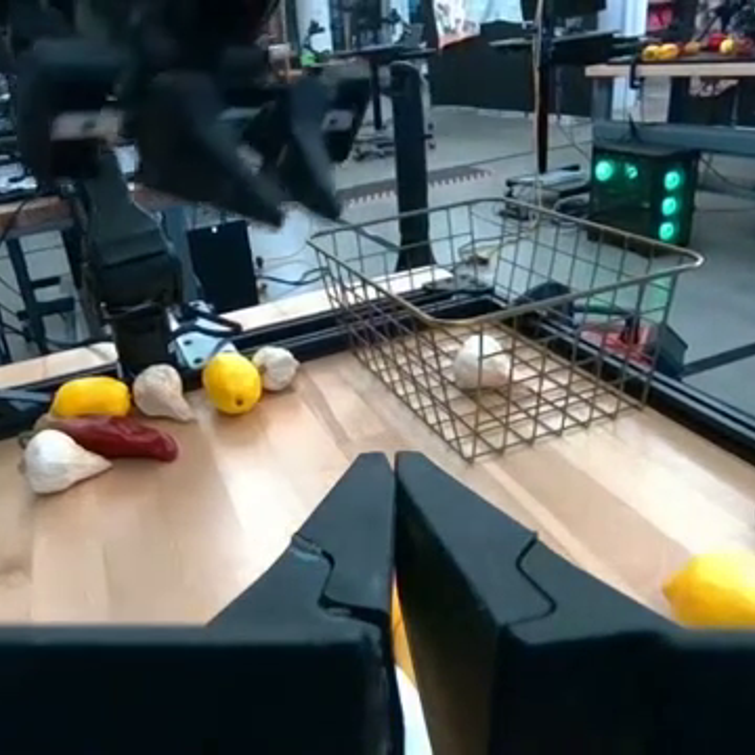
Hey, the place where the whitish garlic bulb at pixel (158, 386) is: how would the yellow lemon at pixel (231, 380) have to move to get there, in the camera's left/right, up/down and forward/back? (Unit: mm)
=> 69 millimetres to the left, 6 millimetres down, 17 millimetres forward
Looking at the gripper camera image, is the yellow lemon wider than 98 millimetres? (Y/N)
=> N
